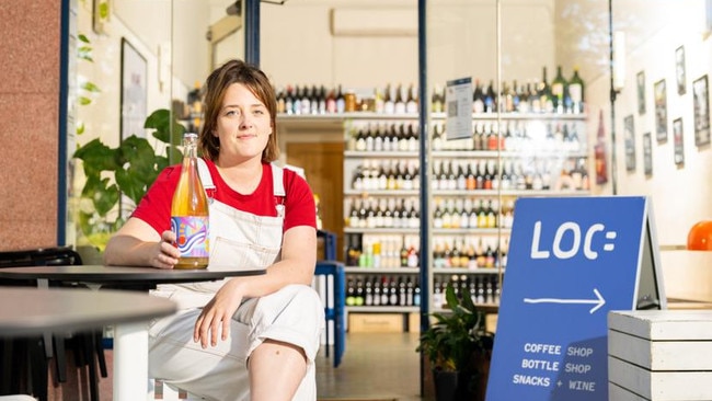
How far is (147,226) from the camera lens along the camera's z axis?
8.13 feet

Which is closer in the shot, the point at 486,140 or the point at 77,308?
the point at 77,308

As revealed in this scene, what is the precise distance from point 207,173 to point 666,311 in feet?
4.54

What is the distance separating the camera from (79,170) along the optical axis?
486cm

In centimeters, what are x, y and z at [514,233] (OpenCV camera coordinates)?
(61, 13, 391)

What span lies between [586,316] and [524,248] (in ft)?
1.32

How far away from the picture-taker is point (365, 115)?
10.4 meters

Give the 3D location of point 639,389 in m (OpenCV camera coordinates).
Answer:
(0.76, 0.51, 2.72)

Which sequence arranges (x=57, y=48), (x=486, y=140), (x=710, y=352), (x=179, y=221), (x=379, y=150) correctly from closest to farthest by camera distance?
(x=179, y=221)
(x=710, y=352)
(x=57, y=48)
(x=486, y=140)
(x=379, y=150)

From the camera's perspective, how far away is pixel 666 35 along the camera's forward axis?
508 centimetres

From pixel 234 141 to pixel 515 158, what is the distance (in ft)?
10.7

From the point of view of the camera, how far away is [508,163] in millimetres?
5535

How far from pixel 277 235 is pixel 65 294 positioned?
52.4 inches

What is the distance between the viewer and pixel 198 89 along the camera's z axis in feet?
19.1

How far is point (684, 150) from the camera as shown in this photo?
5016mm

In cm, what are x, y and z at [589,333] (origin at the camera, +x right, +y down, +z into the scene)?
(81, 46, 354)

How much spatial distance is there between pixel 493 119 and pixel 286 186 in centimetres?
299

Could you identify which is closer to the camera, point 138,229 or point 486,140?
point 138,229

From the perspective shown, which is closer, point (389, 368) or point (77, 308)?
point (77, 308)

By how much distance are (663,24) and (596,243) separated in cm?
193

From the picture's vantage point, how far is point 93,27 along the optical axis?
5.06 metres

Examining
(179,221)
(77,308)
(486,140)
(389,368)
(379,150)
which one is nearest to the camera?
(77,308)

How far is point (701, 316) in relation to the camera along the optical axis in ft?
8.91
